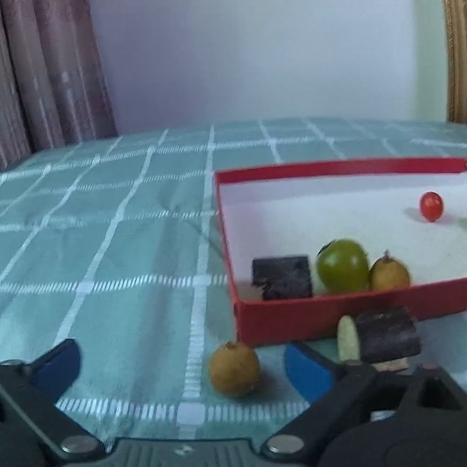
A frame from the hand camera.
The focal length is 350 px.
1. Suppose the picture is spun 180°: on which side of the green fruit near [340, 260] does the brown fruit near [233, 364] land, right or left?
Right
2. Is it accurate to tell a viewer of this photo that the brown fruit near [233, 364] sits on the left side of the green fruit near [340, 260]?
Yes
